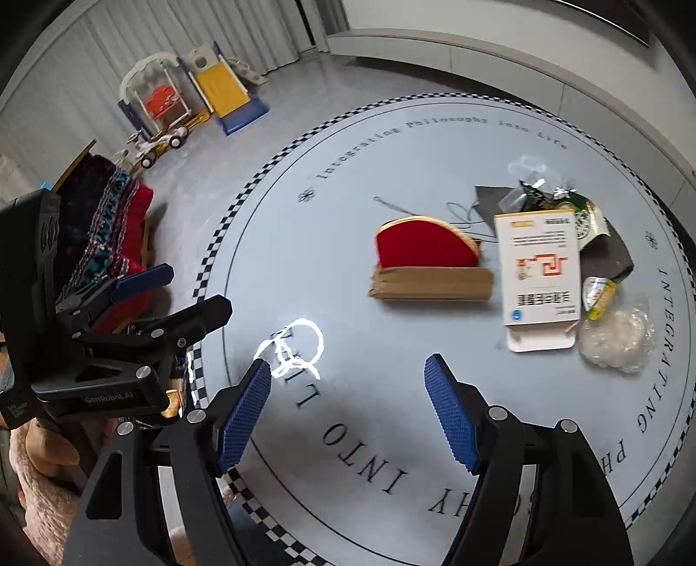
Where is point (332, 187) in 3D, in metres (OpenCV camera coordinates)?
(-0.019, -0.137, 0.324)

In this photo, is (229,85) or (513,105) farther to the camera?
(229,85)

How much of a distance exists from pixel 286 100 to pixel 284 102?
5.0 centimetres

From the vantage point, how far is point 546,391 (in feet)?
0.54

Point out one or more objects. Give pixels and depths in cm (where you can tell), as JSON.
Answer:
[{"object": "green wrapper", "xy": [587, 218]}, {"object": "red patterned blanket", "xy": [109, 235]}, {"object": "round white table", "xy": [348, 183], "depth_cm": 32.1}, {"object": "crumpled clear bag", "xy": [620, 340]}, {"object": "white printed card package", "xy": [540, 279], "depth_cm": 16.2}, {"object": "brown cardboard holder", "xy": [433, 284], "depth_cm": 19.6}]

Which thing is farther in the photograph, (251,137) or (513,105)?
(251,137)

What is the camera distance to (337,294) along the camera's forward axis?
0.25 m

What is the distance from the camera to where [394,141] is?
34.5 centimetres

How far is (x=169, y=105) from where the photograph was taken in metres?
1.68

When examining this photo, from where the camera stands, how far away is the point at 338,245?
278 mm

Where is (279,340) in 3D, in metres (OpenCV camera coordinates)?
(-0.063, 0.044, 0.243)

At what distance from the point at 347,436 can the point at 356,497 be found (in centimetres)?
5.3

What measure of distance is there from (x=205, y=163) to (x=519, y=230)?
1749 mm

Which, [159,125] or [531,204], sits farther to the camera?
[159,125]

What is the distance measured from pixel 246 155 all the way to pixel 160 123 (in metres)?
1.56

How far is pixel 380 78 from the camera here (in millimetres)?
1410

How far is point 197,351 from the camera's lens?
25.9 cm

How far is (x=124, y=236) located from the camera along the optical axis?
2.703 ft
